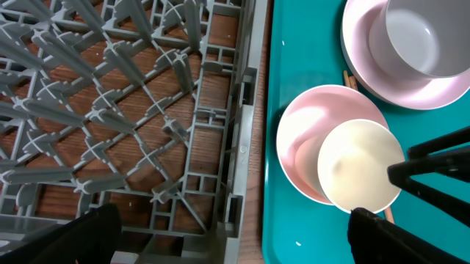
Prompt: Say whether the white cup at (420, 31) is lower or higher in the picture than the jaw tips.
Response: higher

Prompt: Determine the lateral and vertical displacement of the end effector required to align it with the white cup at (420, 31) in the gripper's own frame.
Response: right by 10 in, up by 2 in

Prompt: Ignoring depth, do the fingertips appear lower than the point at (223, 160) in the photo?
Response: yes

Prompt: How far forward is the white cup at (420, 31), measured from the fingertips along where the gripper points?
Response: roughly 10 in

